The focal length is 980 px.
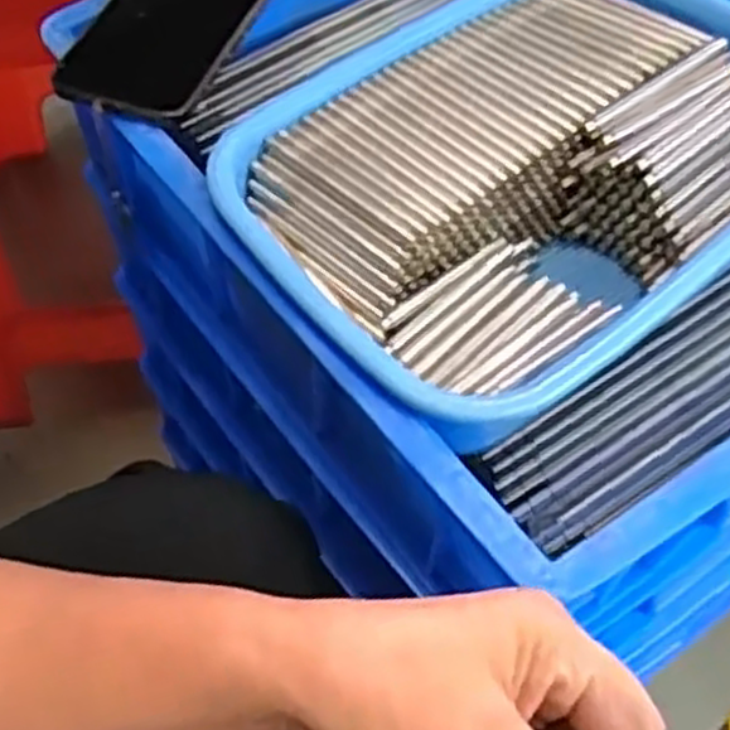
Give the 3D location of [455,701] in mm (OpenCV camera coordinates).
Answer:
(26, 96, 279)

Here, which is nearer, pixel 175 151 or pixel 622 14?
pixel 175 151

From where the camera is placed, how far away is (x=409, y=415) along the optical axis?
15.34 inches

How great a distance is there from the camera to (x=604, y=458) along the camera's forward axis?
1.493ft

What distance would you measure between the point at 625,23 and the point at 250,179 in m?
0.225

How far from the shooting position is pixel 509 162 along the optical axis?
483 millimetres

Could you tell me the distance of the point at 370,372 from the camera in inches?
15.53

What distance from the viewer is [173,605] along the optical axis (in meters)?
0.316

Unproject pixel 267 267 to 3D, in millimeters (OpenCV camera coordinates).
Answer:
(-43, -42, 424)

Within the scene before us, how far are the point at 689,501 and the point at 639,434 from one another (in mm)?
89

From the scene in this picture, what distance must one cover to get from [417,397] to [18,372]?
0.632 metres

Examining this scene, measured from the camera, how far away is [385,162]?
473 millimetres

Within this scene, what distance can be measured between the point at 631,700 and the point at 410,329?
0.663 feet

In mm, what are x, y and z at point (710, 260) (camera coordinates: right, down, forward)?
(141, -42, 419)

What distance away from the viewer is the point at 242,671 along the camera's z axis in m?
0.296

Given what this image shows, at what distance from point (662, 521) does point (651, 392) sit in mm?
110

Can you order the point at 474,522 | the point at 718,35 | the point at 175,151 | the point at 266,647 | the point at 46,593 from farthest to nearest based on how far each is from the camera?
the point at 718,35 > the point at 175,151 > the point at 474,522 > the point at 46,593 > the point at 266,647

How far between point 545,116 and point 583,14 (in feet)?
0.287

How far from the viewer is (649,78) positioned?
50.7cm

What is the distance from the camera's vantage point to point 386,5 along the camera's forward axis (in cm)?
65.1

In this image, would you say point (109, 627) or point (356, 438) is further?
point (356, 438)

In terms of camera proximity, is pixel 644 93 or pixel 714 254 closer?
pixel 714 254

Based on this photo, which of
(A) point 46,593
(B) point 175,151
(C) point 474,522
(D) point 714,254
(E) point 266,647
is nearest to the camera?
(E) point 266,647
